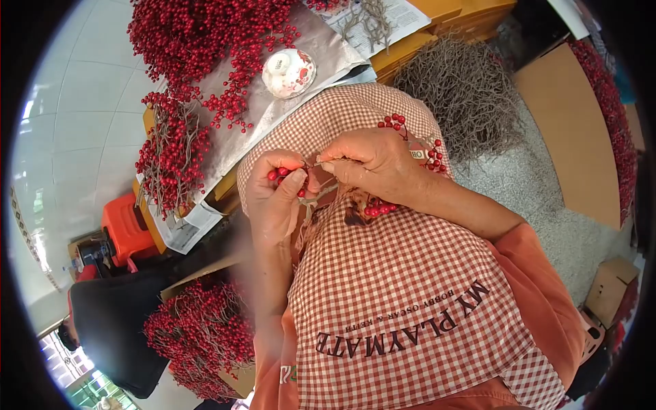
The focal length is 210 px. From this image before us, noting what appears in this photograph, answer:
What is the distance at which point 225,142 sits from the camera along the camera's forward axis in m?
0.440

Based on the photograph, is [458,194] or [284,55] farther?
[284,55]

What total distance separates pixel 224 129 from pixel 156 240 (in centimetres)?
82.9

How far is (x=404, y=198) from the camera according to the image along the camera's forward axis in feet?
0.682

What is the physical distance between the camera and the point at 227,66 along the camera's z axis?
1.340 feet

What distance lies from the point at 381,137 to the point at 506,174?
93.0 centimetres

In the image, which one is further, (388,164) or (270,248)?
(270,248)

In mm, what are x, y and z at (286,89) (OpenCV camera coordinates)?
(-87, -223, 357)

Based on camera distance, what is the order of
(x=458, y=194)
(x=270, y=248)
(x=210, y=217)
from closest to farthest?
(x=458, y=194) < (x=270, y=248) < (x=210, y=217)

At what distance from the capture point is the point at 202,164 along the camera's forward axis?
18.64 inches

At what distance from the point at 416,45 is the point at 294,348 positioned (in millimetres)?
773

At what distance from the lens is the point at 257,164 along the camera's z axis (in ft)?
0.747

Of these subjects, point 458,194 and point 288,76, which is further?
point 288,76

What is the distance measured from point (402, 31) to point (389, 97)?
0.171 m

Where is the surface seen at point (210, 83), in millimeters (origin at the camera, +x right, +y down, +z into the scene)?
(-330, -331, 428)

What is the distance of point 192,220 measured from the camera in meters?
0.711

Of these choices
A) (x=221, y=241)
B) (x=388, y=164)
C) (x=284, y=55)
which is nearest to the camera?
(x=388, y=164)

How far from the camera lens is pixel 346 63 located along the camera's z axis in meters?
0.343

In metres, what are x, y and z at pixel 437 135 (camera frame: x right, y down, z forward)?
(0.282, -0.186, 0.491)

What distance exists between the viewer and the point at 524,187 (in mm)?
694

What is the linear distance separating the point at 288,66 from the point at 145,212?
1101mm

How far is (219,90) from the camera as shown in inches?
16.66

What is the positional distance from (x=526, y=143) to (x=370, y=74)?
0.851m
